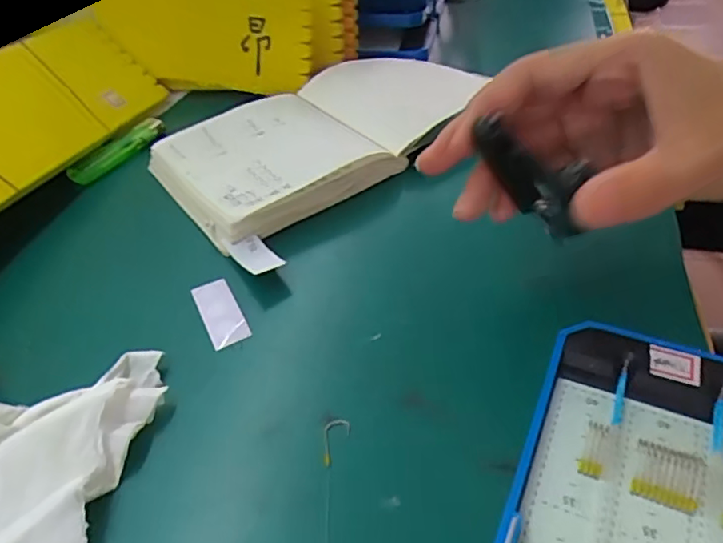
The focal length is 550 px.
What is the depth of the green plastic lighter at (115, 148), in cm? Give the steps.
Opposite edges: (71, 180), (162, 121)
Real size ≈ 7.7 cm
Size in the image = √((162 - 71)² + (180 - 121)²) = 108 px
Distance = focal length · real size / size in the image = 550 · 7.7 / 108 = 39.2 cm
